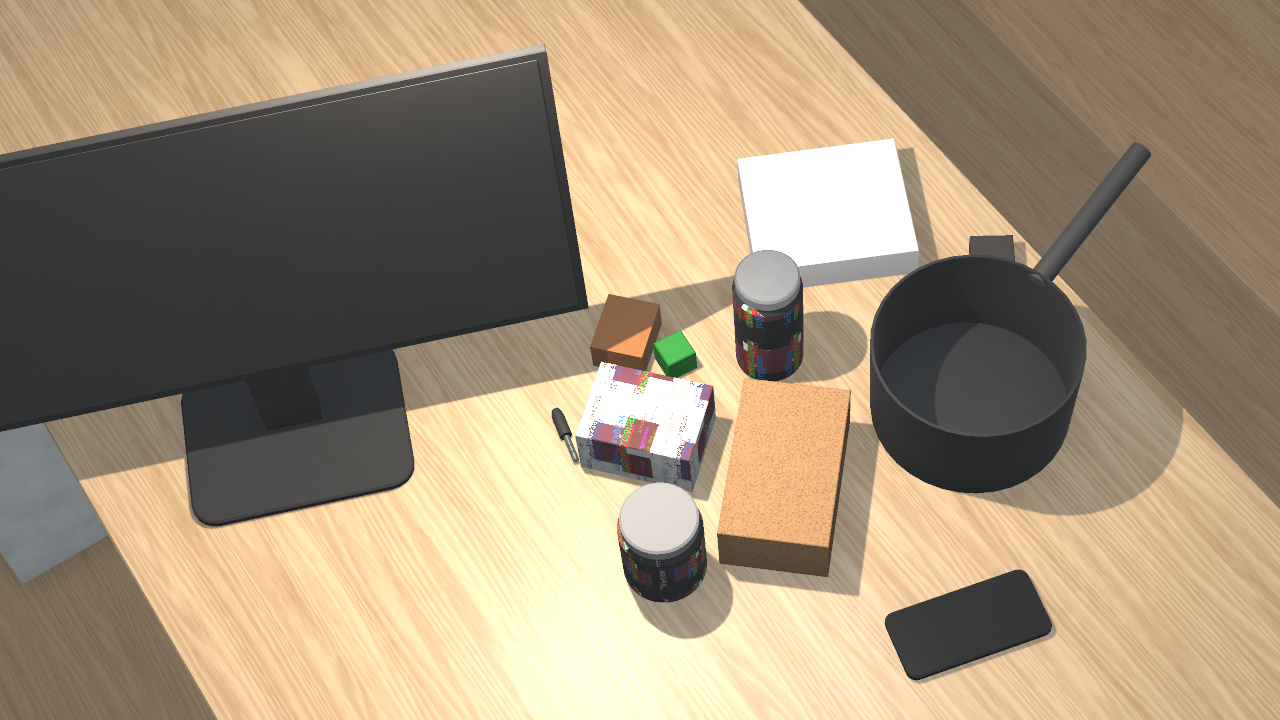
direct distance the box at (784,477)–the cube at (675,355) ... 0.19m
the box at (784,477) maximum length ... 0.18m
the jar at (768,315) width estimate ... 0.06m
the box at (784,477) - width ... 0.10m
